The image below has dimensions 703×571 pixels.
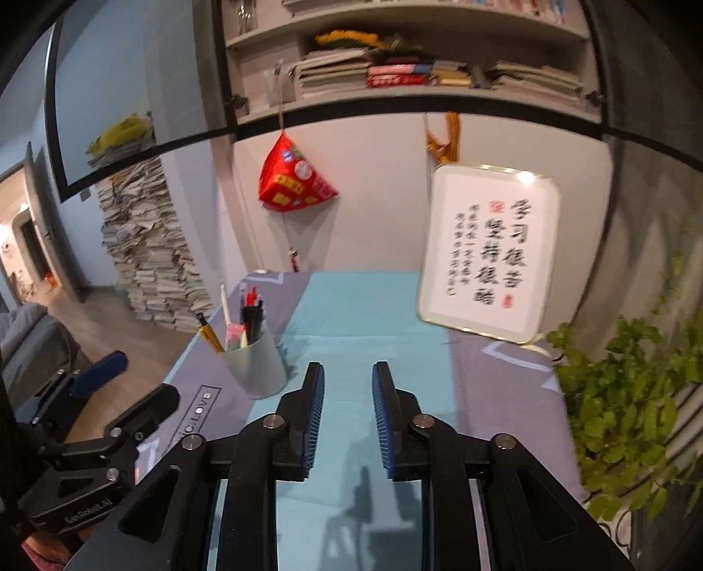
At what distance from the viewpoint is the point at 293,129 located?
0.576 metres

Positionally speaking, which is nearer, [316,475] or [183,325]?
[316,475]

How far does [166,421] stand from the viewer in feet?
0.971

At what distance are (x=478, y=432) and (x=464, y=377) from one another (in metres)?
0.080

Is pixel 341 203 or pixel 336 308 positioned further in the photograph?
pixel 341 203

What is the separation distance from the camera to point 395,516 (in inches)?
7.68

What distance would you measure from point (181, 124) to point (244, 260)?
0.477 m

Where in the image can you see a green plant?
(637,395)

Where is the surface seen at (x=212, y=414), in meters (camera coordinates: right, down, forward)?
(-0.185, 0.155, 0.310)

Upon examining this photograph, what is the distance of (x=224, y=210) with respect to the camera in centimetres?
69.3

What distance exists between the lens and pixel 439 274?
384 mm

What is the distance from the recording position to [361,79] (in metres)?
0.514

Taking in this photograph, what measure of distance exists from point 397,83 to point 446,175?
35.0cm

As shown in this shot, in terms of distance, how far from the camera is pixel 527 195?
0.972ft

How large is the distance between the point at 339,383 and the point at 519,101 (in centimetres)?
71.6

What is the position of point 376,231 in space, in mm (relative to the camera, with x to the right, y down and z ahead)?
(73, -184, 708)

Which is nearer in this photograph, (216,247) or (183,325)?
(216,247)

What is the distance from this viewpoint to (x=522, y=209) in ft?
0.999
